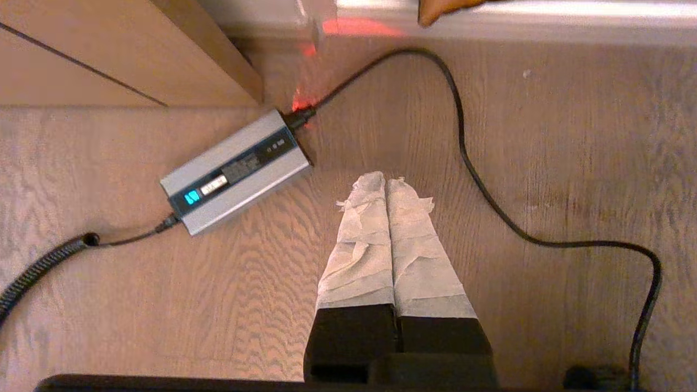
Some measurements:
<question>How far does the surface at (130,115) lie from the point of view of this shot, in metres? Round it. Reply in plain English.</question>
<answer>The surface at (130,115) appears at a camera distance of 0.63 m.</answer>
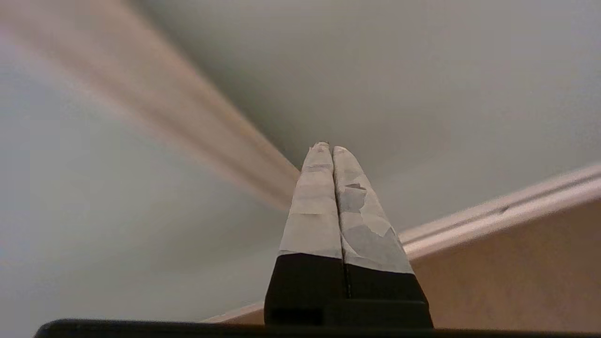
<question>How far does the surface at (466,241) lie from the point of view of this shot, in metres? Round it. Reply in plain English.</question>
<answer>The surface at (466,241) appears at a camera distance of 0.72 m.</answer>
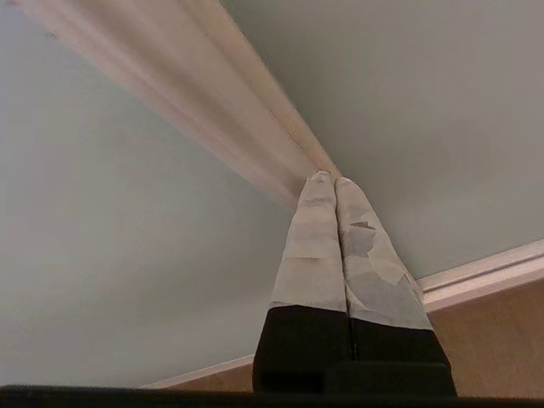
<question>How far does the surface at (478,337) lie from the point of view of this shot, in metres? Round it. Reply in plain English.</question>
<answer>The surface at (478,337) appears at a camera distance of 0.68 m.</answer>
